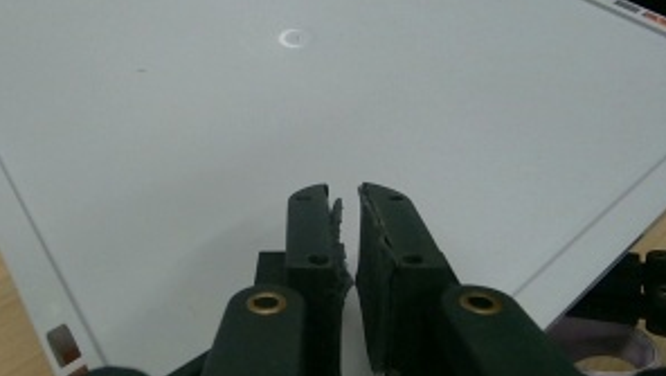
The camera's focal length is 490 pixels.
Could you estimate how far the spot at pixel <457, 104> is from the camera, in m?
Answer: Roughly 0.166 meters.
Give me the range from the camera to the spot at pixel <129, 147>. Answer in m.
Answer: 0.143 meters from the camera.
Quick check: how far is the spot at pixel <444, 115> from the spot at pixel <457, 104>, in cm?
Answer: They're about 0.8 centimeters apart.
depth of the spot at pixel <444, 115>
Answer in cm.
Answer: The camera is 16.2 centimeters from the spot at pixel <444, 115>.
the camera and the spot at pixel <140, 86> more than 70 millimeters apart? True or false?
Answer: true
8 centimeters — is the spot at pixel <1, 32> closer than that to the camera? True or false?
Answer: false
